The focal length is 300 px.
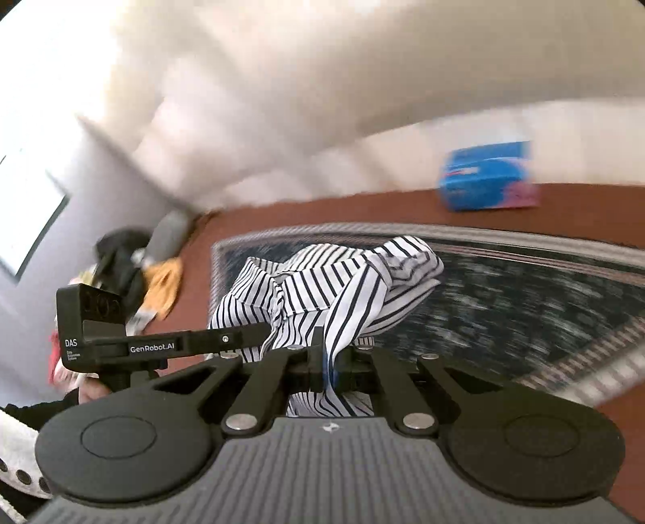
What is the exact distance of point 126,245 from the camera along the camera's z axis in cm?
112.4

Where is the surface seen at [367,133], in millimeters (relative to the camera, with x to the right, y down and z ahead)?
(72, -228, 503)

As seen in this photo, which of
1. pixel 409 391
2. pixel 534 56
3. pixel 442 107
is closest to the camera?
pixel 409 391

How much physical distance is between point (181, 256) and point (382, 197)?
971mm

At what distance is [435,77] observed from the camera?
336 millimetres

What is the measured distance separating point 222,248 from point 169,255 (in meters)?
0.515

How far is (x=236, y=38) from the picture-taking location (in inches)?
16.26

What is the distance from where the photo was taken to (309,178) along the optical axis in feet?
2.351

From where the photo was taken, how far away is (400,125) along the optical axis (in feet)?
1.475

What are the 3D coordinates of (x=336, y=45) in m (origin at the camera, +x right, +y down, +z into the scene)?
(0.012, -0.319, 0.364)

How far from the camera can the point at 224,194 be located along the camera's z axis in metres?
1.064

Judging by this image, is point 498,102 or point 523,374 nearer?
point 523,374

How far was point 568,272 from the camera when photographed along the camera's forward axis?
9.67 inches

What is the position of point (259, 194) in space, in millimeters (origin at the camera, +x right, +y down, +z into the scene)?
(-221, -210, 933)

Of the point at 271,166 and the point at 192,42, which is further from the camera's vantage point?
the point at 271,166

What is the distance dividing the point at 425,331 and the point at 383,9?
1.322ft

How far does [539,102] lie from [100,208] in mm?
1603

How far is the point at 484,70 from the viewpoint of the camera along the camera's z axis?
0.928 feet

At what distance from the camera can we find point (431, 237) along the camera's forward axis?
40.9 cm

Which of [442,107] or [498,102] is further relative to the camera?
[442,107]

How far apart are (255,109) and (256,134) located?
8.4cm

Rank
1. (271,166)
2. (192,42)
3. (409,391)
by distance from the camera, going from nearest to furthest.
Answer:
(409,391)
(192,42)
(271,166)

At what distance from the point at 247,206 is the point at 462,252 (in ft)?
2.736
